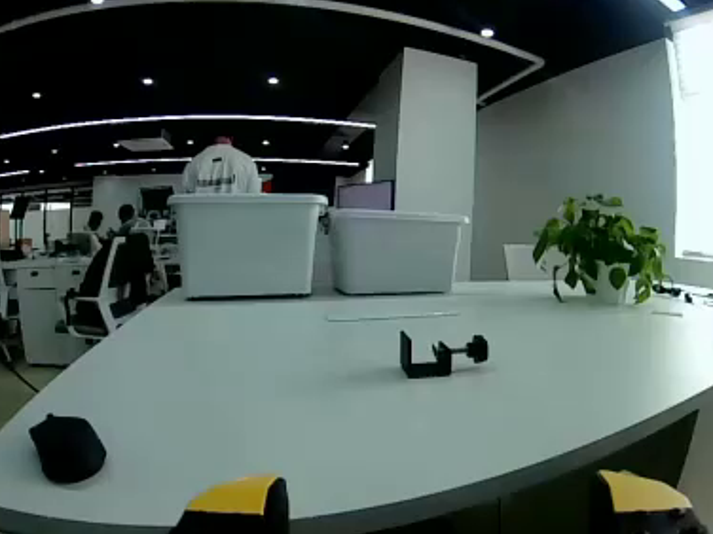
the wide white desk at <292, 404> z distance from camera (cm) = 39.8
more distant of the small black clamp fixture at <444, 355> / the potted plant at <602, 247> = potted plant
the spot at <205, 260> distance to camera (cm) = 102.6
the spot at <645, 428> depth (cm) = 30.0
the spot at <438, 277> camera range (cm) = 120.5
the spot at <186, 154> depth from viewpoint (cm) = 578.4
the spot at <420, 347> or the spot at <433, 203> nearer camera = spot at <420, 347>
